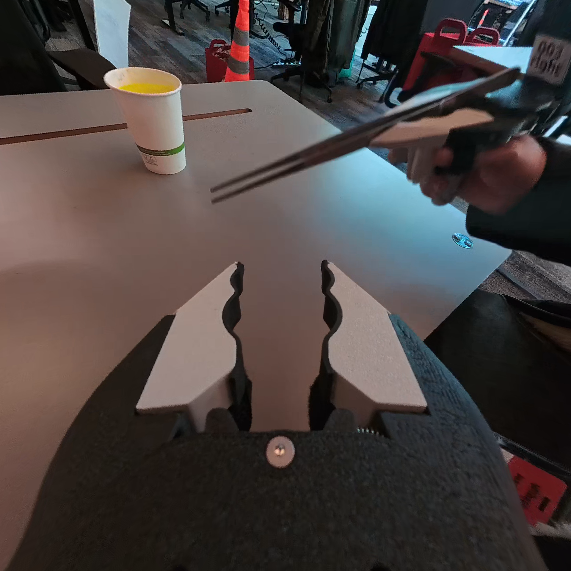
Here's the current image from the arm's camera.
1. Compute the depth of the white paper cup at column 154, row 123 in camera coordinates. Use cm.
Roughly 31.3cm.
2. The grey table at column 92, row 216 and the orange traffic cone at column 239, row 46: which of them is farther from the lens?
The orange traffic cone is farther.
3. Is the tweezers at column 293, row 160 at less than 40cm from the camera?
yes
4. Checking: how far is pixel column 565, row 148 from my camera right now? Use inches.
Close to 9.2in.
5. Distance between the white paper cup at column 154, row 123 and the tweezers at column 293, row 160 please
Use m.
It comes to 0.218m.
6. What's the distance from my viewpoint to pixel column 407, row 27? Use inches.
88.6in from the camera.
